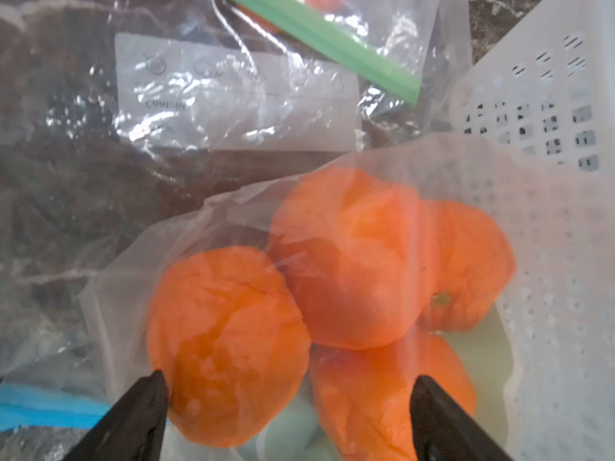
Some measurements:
After a horizontal flip of the picture, would the orange @ (228, 338) sit further to the left or right than the blue zip strip @ (23, 406)?

left

Suppose the blue zip strip @ (23, 406) is pushed on its right side, camera view. Does it slide toward the orange @ (228, 338)?

no

Would taping a card over the left half of the image leave the white perforated basket @ (611, 84) mostly uncovered?

yes

